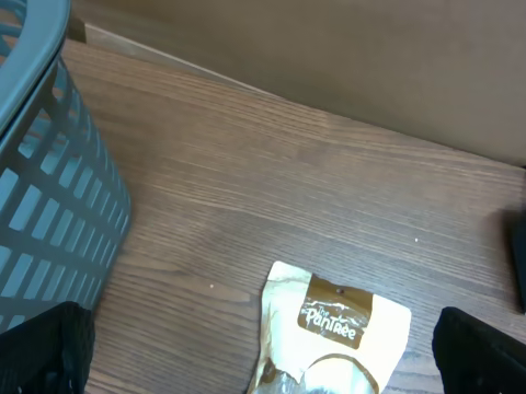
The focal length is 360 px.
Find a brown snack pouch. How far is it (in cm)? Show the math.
Location: (330, 339)
Opposite edges: (259, 326), (404, 348)
Size in pixels = √((404 − 259)² + (348 − 326)²) = 147 px
Actual size ≈ 15.0 cm
Distance from the camera = focal length × actual size ÷ size in pixels = 360 × 15.0 ÷ 147 = 36.7 cm
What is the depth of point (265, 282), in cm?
39.3
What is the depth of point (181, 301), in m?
0.384
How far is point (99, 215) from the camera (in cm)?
30.3
